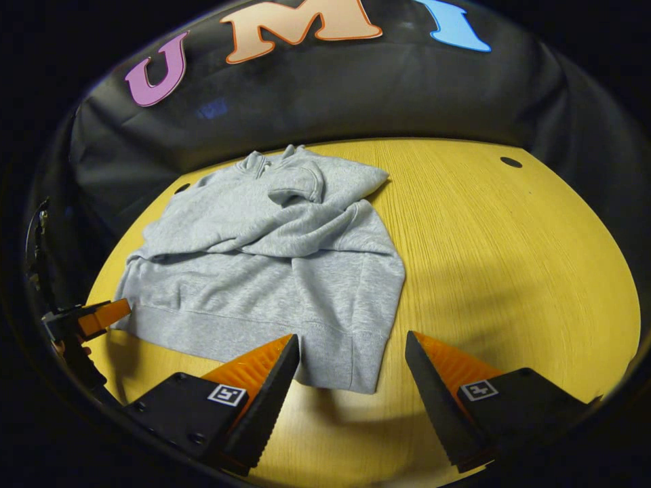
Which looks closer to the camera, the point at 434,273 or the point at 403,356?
the point at 403,356

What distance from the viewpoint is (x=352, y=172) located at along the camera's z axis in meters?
0.30

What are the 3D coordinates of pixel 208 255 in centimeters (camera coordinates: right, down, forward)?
(-16.1, 1.6, 26.9)

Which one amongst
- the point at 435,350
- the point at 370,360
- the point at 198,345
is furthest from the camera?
the point at 198,345

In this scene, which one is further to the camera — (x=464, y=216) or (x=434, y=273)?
(x=464, y=216)

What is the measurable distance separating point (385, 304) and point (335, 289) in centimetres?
5.0

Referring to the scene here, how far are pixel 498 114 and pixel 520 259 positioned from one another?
0.49 metres

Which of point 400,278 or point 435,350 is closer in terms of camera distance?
point 435,350

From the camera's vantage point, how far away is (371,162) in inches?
15.67

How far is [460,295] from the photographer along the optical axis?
0.555 ft

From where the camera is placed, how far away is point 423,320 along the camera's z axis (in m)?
0.16

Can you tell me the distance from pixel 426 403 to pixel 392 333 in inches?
3.41

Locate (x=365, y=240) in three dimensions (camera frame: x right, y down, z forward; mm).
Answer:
(43, -4, 228)

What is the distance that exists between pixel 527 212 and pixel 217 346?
0.44 meters

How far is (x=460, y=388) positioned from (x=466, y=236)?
0.680ft

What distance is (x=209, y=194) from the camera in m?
0.35

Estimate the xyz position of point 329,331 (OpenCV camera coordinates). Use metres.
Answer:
(0.002, 0.077, 0.157)

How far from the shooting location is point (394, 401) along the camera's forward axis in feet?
0.39

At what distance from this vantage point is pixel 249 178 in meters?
0.42

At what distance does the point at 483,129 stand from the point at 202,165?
0.84 metres

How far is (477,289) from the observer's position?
0.17m

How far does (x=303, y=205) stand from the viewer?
23.0 centimetres

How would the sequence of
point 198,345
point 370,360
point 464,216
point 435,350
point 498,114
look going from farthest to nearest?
point 498,114, point 464,216, point 198,345, point 370,360, point 435,350
